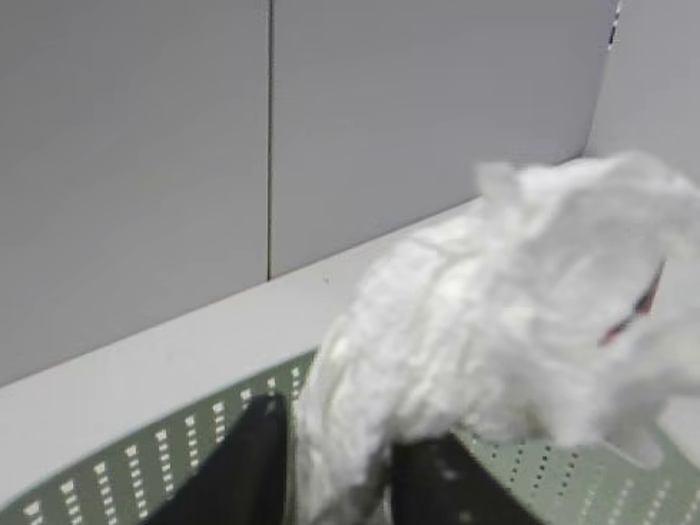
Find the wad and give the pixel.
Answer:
(537, 313)

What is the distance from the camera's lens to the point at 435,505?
3.37 inches

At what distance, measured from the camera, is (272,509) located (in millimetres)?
101

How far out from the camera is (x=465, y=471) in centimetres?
9.2

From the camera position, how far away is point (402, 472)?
0.10 metres
